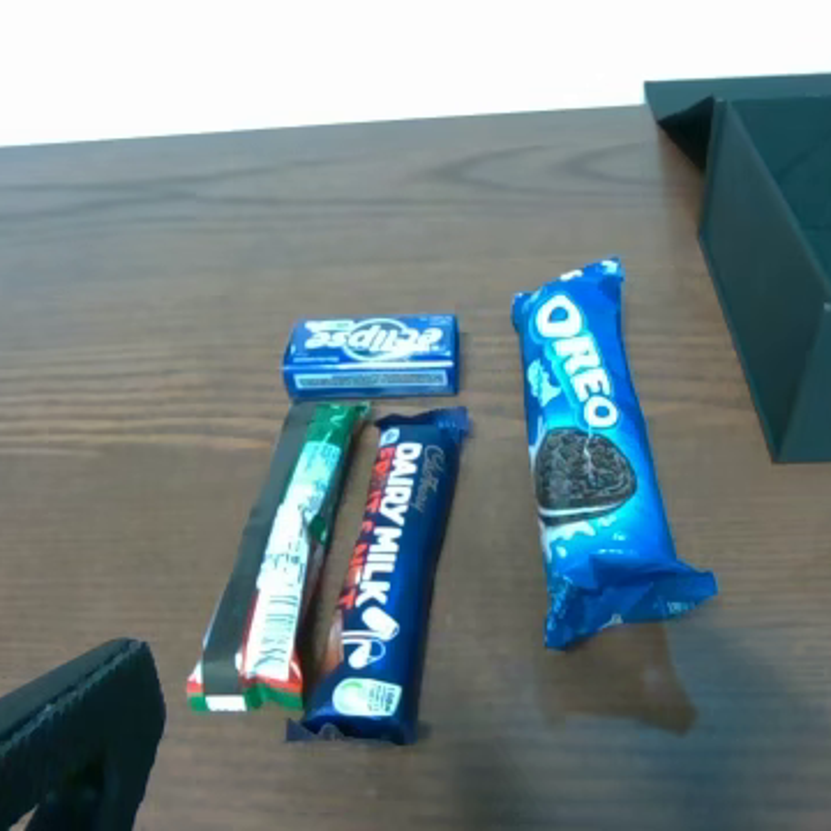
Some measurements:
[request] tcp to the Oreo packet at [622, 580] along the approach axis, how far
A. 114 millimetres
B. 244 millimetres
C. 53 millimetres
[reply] A
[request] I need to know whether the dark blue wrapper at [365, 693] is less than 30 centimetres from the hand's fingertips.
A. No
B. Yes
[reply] B
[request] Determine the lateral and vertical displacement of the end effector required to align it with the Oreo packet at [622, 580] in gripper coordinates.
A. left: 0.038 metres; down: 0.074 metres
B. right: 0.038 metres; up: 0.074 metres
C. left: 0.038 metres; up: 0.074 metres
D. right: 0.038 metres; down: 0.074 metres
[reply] D
